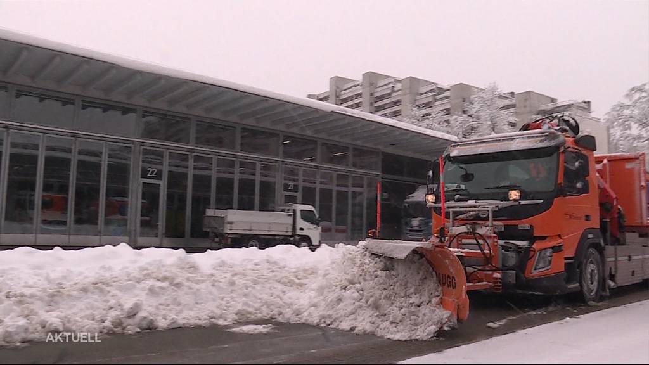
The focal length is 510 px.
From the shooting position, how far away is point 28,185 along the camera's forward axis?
17.4 m

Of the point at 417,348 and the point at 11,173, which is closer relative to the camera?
the point at 417,348

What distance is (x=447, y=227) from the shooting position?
28.1 feet

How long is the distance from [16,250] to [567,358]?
29.0 ft

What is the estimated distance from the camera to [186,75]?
1828 cm

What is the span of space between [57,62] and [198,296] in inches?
477

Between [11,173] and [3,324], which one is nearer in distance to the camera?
[3,324]

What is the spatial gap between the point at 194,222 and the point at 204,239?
832 mm

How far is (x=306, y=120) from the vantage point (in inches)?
925

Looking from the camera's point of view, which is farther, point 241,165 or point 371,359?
point 241,165

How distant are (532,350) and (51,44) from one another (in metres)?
15.6

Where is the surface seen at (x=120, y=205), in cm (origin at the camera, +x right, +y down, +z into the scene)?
(-766, 87, 1933)

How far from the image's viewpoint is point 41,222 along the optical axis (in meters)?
17.5

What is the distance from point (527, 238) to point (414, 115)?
33.0 m

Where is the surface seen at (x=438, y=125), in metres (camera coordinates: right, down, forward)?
(8.44, -4.18, 37.91)

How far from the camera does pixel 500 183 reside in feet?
28.7

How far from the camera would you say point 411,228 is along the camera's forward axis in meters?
25.8

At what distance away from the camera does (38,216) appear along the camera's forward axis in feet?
57.3

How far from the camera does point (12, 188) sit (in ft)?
56.1

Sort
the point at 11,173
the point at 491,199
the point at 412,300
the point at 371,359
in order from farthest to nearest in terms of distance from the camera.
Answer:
the point at 11,173 > the point at 491,199 > the point at 412,300 > the point at 371,359

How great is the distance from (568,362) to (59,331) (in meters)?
5.69

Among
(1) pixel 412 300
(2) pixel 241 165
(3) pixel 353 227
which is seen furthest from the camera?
(3) pixel 353 227

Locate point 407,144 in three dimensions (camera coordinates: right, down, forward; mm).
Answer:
(4585, -2125, 28484)
